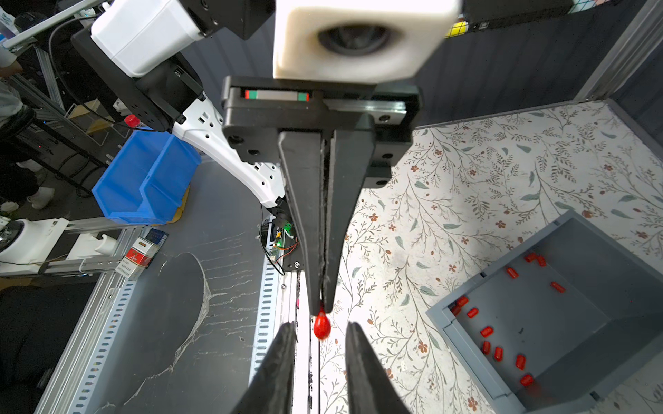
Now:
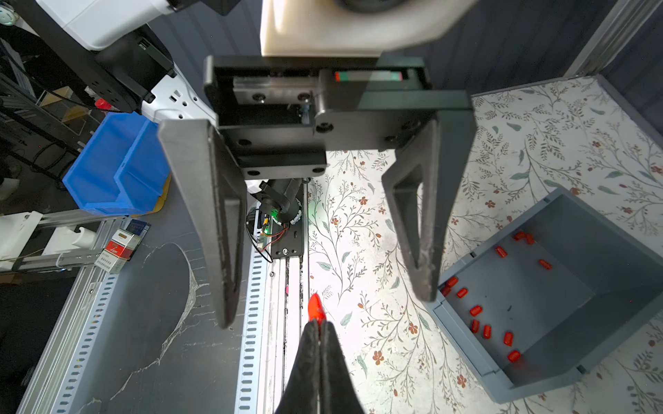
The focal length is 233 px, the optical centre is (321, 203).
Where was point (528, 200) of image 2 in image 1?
[539, 221]
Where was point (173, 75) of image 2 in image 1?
[202, 98]
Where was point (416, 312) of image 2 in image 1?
[426, 330]
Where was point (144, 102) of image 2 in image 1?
[176, 123]
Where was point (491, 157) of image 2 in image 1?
[501, 178]
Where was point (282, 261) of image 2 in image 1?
[293, 274]
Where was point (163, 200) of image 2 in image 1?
[181, 211]
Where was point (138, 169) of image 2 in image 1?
[160, 181]
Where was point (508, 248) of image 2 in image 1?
[519, 269]
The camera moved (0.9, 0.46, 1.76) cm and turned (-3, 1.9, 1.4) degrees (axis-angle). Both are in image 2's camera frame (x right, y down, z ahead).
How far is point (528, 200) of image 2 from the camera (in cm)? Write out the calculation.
Same point in image 1: (539, 221)
Lens distortion: small
Corrected for the turn = (539, 221) rotated by (3, -1.9, -1.4) degrees = (525, 203)
Disparity in x = 525 − 528 = -3 px, too small to triangulate
Estimated depth ≈ 45.3 cm
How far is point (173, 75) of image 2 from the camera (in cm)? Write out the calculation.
Same point in image 1: (202, 98)
Lens distortion: small, but non-square pixels can throw off triangulation
Estimated depth ≈ 30.5 cm
